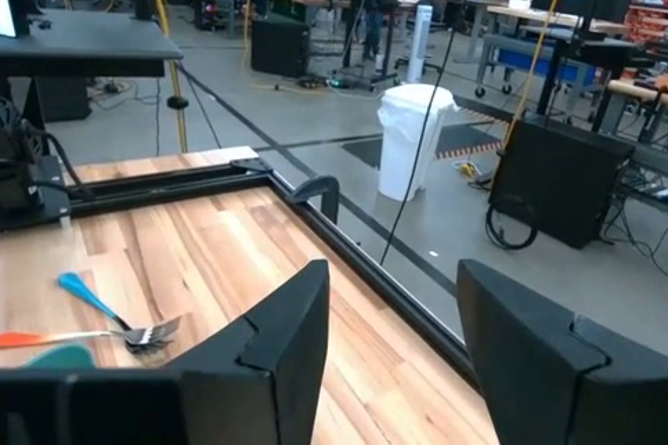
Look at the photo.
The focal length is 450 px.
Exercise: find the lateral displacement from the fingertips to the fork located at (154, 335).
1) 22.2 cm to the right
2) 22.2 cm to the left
2
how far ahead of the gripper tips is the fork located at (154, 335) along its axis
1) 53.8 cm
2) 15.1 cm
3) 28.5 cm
3
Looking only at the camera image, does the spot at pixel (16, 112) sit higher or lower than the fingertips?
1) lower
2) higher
2
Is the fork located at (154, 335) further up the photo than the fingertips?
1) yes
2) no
2
